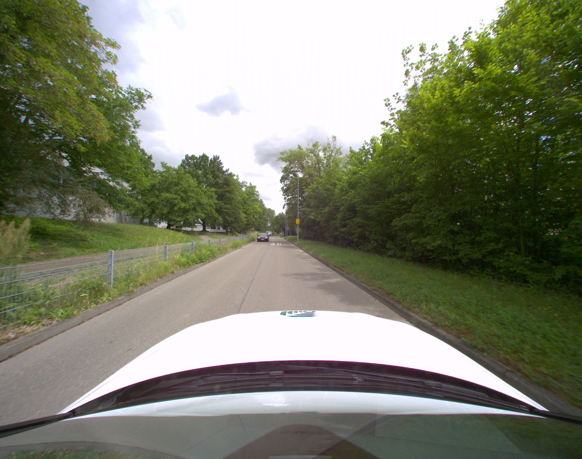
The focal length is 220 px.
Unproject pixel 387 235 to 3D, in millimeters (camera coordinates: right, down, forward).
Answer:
(5138, 386, 12116)

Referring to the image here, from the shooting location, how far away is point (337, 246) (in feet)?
51.0

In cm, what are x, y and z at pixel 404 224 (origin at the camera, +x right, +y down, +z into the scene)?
(390, -14, 774)

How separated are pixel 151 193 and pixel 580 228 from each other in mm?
41821

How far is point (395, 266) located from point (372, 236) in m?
4.66

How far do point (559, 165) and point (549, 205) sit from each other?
2.60 feet

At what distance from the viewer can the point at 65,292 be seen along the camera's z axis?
13.0 ft

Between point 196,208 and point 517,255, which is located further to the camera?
point 196,208

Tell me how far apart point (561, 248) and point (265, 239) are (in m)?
31.1

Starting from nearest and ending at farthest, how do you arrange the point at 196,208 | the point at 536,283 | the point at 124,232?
the point at 536,283
the point at 124,232
the point at 196,208

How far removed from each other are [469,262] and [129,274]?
9.23 metres

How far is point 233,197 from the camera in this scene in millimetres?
50850

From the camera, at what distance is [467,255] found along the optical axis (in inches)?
225

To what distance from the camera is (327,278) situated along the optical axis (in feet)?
22.6

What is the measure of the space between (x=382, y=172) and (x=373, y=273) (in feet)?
17.9

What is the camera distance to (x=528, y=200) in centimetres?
476

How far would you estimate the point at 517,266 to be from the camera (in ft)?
14.9

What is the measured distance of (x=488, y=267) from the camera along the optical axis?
566 centimetres

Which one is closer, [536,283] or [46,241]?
[536,283]

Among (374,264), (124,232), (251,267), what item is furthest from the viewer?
(124,232)

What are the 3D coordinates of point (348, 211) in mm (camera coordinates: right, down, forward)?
(4001, -1262, 16250)

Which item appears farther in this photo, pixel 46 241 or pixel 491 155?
pixel 46 241

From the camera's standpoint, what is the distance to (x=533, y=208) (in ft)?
15.3
